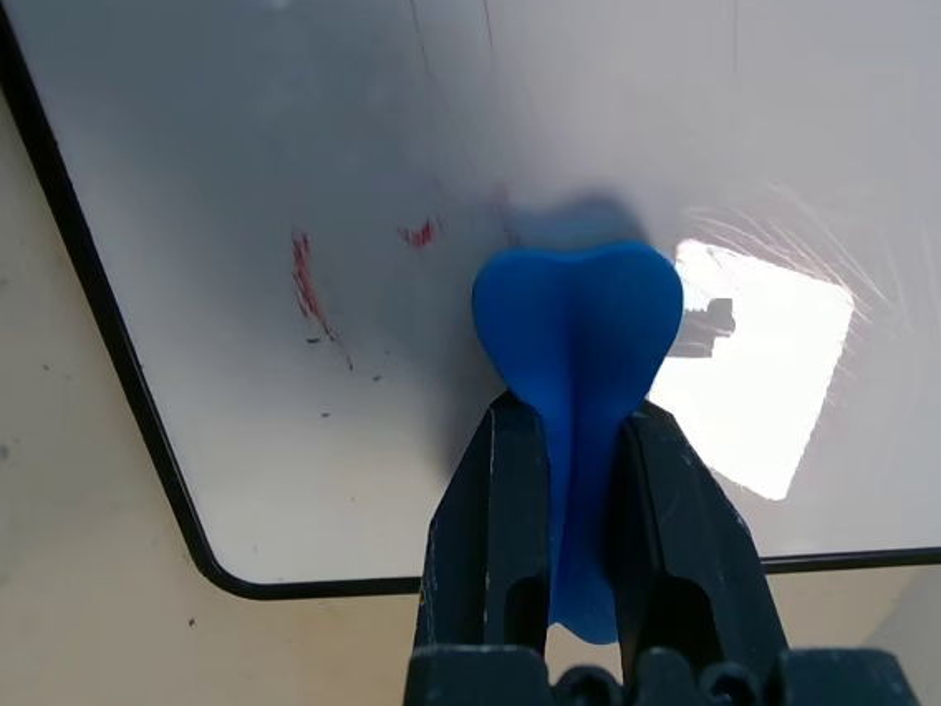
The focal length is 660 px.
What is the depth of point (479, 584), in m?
0.078
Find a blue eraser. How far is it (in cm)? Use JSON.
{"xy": [575, 327], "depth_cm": 10.8}
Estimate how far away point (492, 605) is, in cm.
7.4
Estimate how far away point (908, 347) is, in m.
0.132
